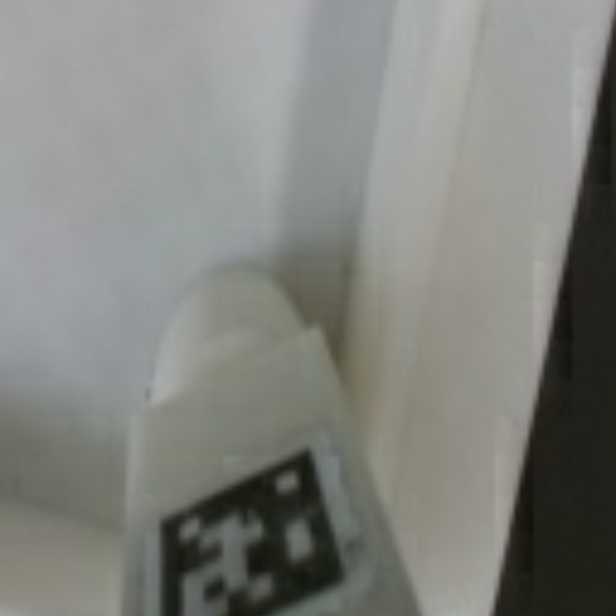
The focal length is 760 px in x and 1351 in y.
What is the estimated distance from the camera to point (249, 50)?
141 mm

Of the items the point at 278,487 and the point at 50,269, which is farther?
the point at 50,269

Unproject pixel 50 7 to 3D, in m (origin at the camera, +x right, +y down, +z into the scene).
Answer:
(-0.045, -0.030, 0.133)

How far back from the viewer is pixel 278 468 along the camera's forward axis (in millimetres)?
95

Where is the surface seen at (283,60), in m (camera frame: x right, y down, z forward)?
(-0.005, -0.025, 0.142)

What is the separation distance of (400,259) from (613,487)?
73 mm

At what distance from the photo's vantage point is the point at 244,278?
144 millimetres

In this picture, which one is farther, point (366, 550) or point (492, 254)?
point (492, 254)

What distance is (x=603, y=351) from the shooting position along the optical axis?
165mm

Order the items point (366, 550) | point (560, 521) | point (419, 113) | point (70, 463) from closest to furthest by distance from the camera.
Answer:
point (366, 550), point (419, 113), point (70, 463), point (560, 521)

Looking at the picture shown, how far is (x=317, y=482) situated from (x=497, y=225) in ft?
0.160

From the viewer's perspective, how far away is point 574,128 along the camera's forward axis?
125 millimetres

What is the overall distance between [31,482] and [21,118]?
40 mm

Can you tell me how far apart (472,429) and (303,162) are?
42mm

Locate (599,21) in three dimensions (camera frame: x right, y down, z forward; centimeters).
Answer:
(4.4, -2.4, 12.4)

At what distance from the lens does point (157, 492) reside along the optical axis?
0.322 ft

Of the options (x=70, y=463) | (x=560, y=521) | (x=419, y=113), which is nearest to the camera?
(x=419, y=113)

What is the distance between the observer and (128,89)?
0.138m

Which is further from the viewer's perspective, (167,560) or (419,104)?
(419,104)

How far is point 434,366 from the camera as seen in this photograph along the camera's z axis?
0.420 ft

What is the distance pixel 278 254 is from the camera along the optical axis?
0.147 m

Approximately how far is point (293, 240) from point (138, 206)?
30mm

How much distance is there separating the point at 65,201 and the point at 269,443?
6.0cm
